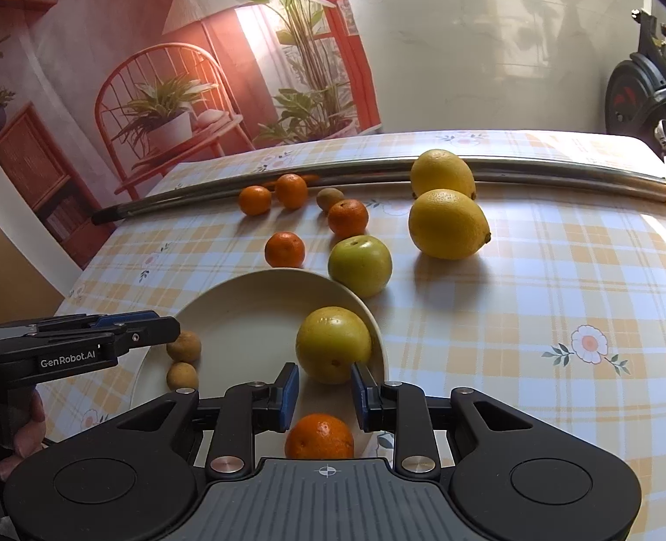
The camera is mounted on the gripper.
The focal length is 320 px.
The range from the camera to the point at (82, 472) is 1.6 inches.
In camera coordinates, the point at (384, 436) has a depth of 6.8 inches.
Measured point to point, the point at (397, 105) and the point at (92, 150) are 46.4 inches apart.
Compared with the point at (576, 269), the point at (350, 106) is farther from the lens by 34.2 inches.
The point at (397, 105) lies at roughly 49.6 inches from the camera.
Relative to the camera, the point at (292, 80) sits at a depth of 36.7 inches.
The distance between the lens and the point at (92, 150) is 28.6 inches.
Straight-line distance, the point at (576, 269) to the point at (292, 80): 39.7 inches.
